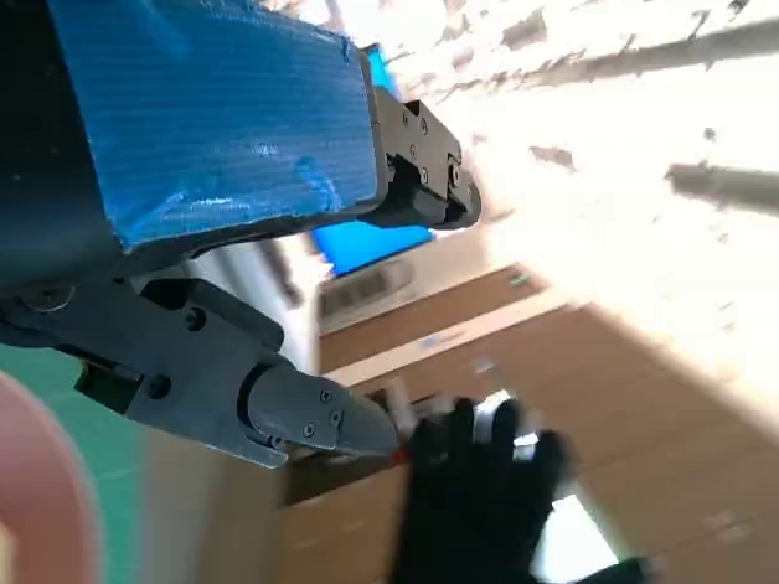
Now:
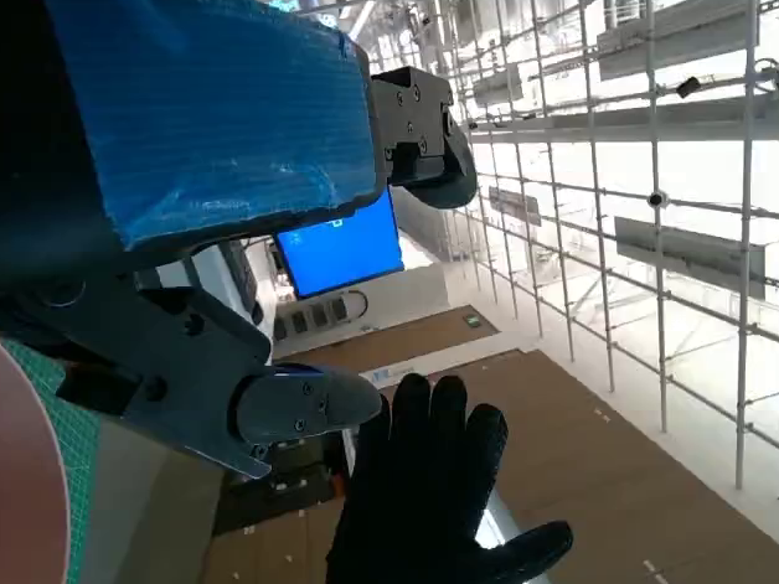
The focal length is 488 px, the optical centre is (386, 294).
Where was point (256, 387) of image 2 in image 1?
on the gripper
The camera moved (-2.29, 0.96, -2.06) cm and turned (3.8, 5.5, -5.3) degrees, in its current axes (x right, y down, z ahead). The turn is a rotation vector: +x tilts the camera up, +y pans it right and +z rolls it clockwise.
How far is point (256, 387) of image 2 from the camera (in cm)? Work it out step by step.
Same point in image 1: it moves with the camera, so can't triangulate
Estimated depth ≈ 8.5 cm
